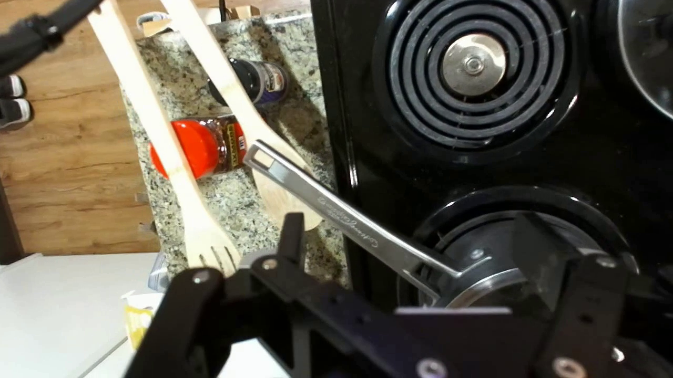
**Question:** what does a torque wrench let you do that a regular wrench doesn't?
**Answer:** It lets you tighten a fastener to a specific torque.

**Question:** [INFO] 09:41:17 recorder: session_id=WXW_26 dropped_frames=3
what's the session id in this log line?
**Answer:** WXW_26

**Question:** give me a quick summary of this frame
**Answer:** A wrist or gripper camera looks down at a stove with a pan on it, next to a granite counter holding wooden utensils and spice containers, with dark gripper parts along the bottom edge.

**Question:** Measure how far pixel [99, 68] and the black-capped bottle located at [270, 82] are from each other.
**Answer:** Approximately 56.4 inches.

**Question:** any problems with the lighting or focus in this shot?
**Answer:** It's bright enough to make out the objects, though the image is a bit soft and there are glossy reflections on the stove.

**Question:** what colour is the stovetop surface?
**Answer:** Black

